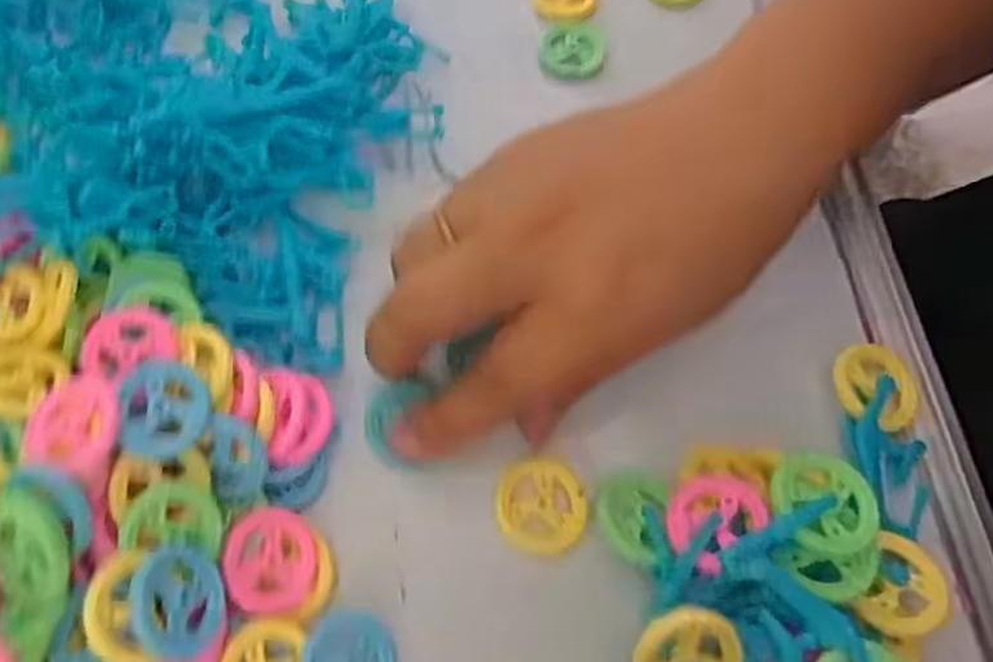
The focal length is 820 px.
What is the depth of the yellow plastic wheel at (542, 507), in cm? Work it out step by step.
Opposite edges: (543, 456), (543, 557)
Real size ≈ 3.3 cm
Size in pixels = 557 - 456 = 101 px
Distance from the camera = focal length * real size / size in pixels = 820 * 3.3 / 101 = 26.8 cm
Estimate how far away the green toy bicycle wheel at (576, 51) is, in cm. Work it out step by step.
Opposite edges: (538, 51), (605, 51)
Real size ≈ 3.0 cm
Size in pixels = 605 - 538 = 67 px
Distance from the camera = focal length * real size / size in pixels = 820 * 3.0 / 67 = 36.7 cm
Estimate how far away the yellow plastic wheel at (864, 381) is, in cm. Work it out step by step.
Opposite edges: (887, 347), (888, 432)
Real size ≈ 3.0 cm
Size in pixels = sqrt((888 - 887)^2 + (432 - 347)^2) = 85 px
Distance from the camera = focal length * real size / size in pixels = 820 * 3.0 / 85 = 28.9 cm
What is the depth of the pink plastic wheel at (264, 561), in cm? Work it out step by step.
Opposite edges: (268, 506), (268, 617)
Real size ≈ 3.4 cm
Size in pixels = 617 - 506 = 111 px
Distance from the camera = focal length * real size / size in pixels = 820 * 3.4 / 111 = 25.1 cm
